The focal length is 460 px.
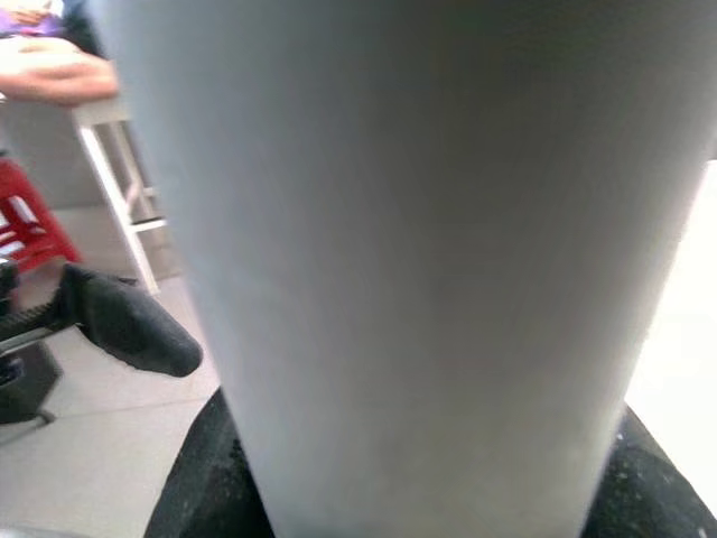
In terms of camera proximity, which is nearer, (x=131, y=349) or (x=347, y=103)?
(x=347, y=103)

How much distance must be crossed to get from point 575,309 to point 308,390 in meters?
0.03

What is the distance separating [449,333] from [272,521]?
1.56 inches

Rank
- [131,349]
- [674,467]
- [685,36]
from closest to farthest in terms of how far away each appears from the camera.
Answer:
[685,36] < [674,467] < [131,349]

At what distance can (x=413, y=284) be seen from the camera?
4.6 centimetres

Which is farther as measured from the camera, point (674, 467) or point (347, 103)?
point (674, 467)

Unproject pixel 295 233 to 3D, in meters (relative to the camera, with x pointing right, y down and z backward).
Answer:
(-0.006, -0.003, -0.047)

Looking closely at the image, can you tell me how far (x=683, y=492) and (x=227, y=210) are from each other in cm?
6.8

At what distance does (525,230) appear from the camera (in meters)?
0.04

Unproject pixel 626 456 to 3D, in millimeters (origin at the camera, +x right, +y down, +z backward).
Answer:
(38, 27, -63)

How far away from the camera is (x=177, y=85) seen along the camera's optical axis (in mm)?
45

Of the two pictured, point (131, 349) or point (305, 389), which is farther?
point (131, 349)

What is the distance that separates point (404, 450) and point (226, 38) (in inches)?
2.00

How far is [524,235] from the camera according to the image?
45 millimetres

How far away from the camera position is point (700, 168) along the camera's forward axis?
4.8cm

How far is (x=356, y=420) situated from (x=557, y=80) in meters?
0.04

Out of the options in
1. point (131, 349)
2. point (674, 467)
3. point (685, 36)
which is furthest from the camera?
point (131, 349)

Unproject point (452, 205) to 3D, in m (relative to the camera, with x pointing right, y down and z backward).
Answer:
(0.009, -0.006, -0.043)

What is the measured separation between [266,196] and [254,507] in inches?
1.72

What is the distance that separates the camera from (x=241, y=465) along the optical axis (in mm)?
63

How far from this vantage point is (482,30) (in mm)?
37

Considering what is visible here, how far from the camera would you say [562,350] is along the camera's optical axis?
5.2 centimetres

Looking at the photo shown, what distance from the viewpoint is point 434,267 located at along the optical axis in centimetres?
4.5
